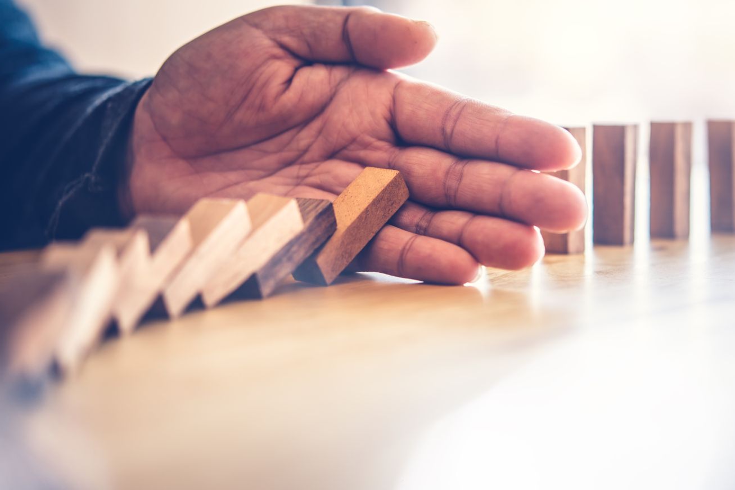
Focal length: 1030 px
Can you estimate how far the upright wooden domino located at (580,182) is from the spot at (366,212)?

My estimate is 106 mm.

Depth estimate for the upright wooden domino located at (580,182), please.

Estimated at 434 mm.

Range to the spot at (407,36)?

About 396 mm.

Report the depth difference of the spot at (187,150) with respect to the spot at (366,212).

65 mm behind.

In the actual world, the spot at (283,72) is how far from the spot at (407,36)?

Estimated: 62 mm.

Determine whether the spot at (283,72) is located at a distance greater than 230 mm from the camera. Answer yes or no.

Yes.

